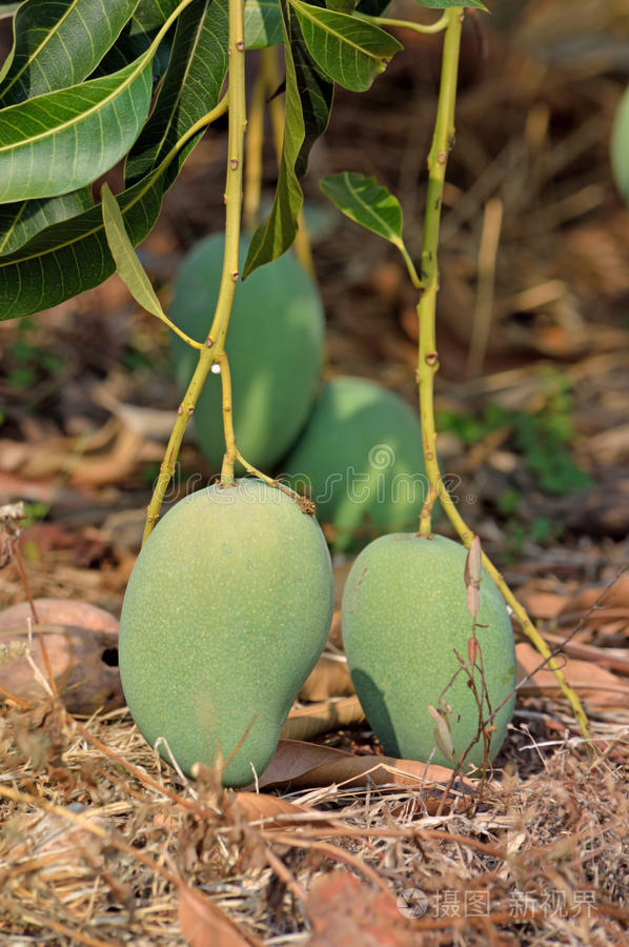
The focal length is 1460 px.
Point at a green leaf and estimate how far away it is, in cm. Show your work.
Position in the image: (127, 256)
Opposite edges: (101, 187), (158, 318)
Span in the image = sqrt((158 - 101)^2 + (318 - 187)^2) = 143 px
Physical span ≈ 5.6 cm
Distance from the camera = focal length * physical span / span in the image = 1460 * 5.6 / 143 = 57.2 cm
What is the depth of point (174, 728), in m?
0.559
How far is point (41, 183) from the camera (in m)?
0.585
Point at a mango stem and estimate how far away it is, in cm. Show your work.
Position in the image: (432, 354)
Opposite edges: (448, 12), (585, 732)
Span in the image = sqrt((585 - 448)^2 + (732 - 12)^2) = 733 px
Physical span ≈ 32.8 cm
Distance from the camera = focal length * physical span / span in the image = 1460 * 32.8 / 733 = 65.3 cm
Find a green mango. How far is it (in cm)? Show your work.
Position in the image: (224, 624)
Opposite edges: (190, 771), (256, 481)
Span in the image = sqrt((256 - 190)^2 + (771 - 481)^2) = 297 px
Physical span ≈ 11.4 cm
Distance from the camera = focal length * physical span / span in the image = 1460 * 11.4 / 297 = 56.0 cm
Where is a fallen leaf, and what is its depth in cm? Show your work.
Position in the image: (358, 769)
Opposite edges: (271, 761), (473, 788)
Span in the image = sqrt((473 - 271)^2 + (788 - 761)^2) = 204 px
Physical span ≈ 8.4 cm
Distance from the camera = focal length * physical span / span in the image = 1460 * 8.4 / 204 = 60.1 cm
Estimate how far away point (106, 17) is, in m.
0.617
